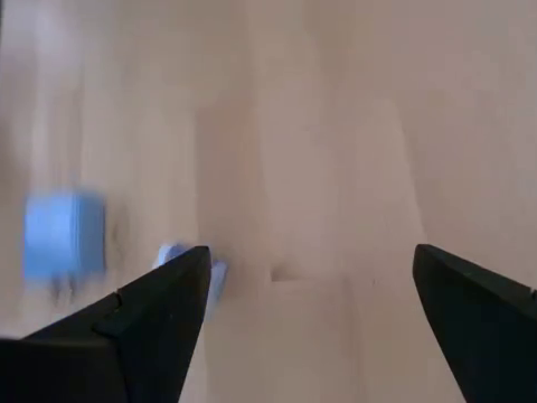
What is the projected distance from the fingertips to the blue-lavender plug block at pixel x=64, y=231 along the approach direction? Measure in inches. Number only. 4.6
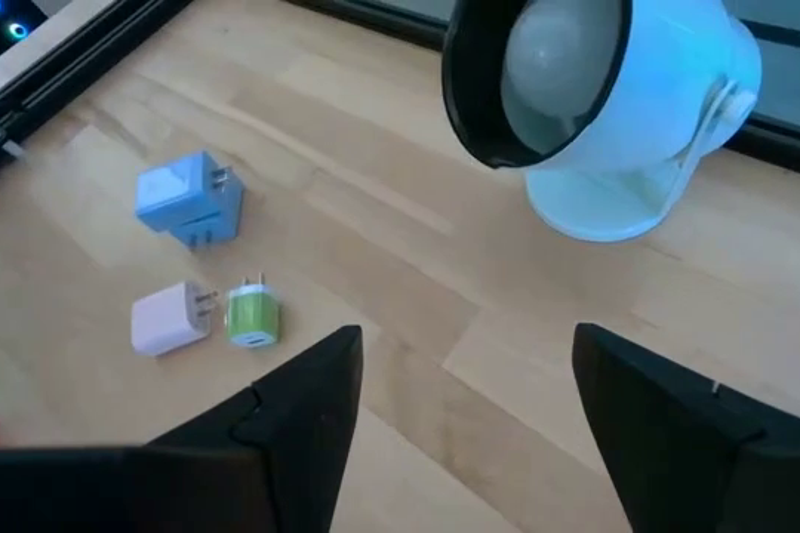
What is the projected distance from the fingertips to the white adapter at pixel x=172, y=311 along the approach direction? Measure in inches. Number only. 8.1
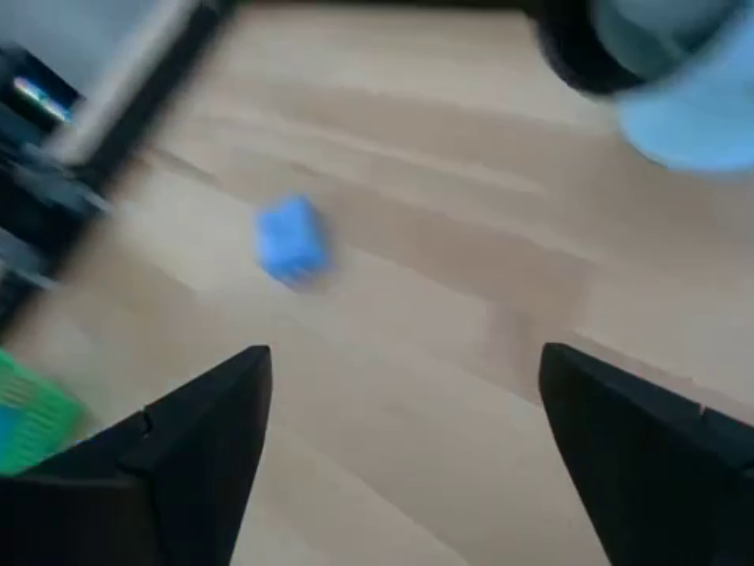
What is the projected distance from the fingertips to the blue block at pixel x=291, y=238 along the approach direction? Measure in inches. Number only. 11.3
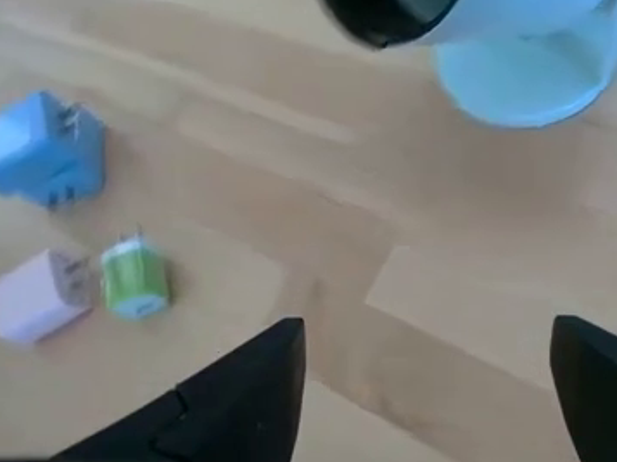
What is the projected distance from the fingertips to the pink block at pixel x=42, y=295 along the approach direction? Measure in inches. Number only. 7.8
